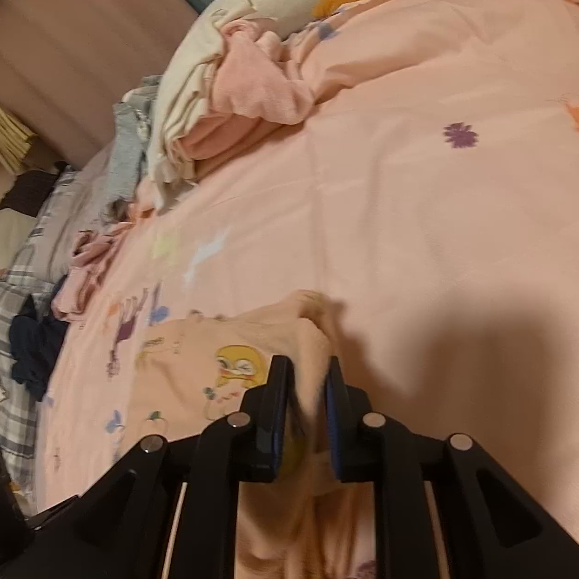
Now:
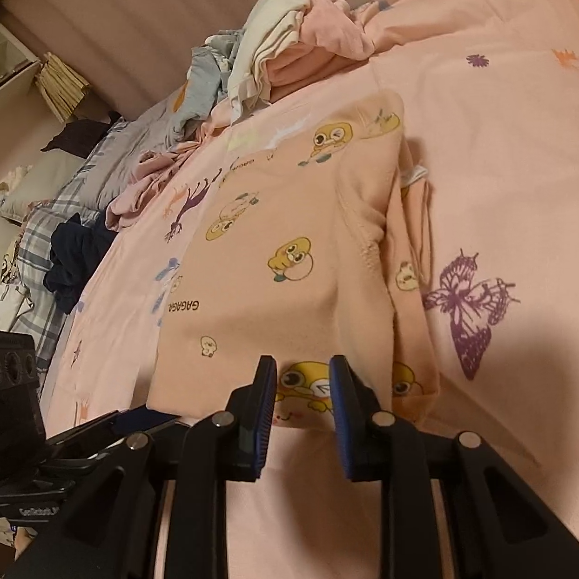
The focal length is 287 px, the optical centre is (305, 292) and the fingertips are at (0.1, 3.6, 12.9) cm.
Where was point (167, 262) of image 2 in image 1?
[113, 413]
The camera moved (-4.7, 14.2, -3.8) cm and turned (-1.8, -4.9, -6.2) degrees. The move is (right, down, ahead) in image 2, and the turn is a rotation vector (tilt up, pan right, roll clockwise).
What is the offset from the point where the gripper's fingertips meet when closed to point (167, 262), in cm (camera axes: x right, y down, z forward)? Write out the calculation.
Match in image 1: (113, 413)
Lens distortion: too large to triangulate
Depth by eye ~ 31.2 cm
Right of the camera ~ -16.4 cm
Down from the camera ~ -3.6 cm
From the fingertips = (right, down, depth) - fingertips = (-16.4, -3.6, 31.2) - (0.1, 3.6, 12.9) = (-16.5, -7.2, 18.3) cm
Between the fingers? no
